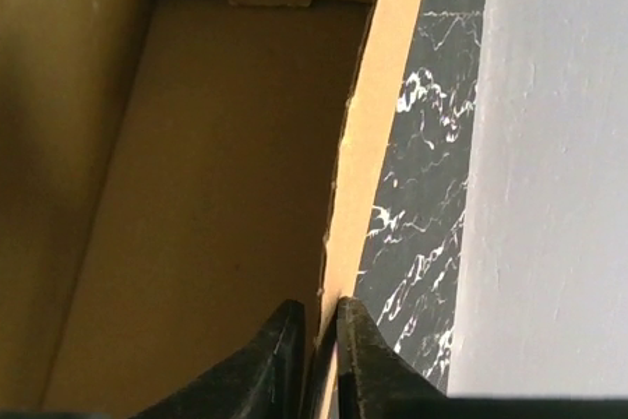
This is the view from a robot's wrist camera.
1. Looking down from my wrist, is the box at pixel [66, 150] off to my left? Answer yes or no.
yes
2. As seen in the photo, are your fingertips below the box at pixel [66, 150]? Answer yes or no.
yes
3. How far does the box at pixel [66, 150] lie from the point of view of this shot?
0.180 metres
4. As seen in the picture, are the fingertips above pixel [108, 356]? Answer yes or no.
yes
